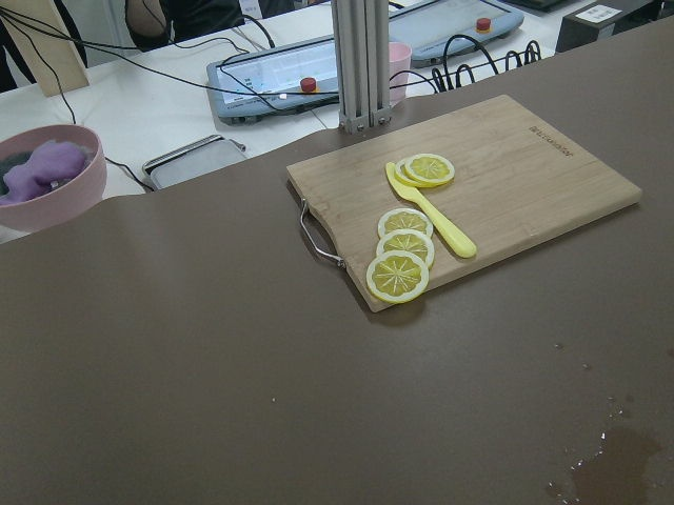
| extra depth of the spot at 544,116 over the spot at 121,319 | 17.4 centimeters |
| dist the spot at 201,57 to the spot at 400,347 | 92.7 centimeters |
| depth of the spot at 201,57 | 110.7 centimeters |
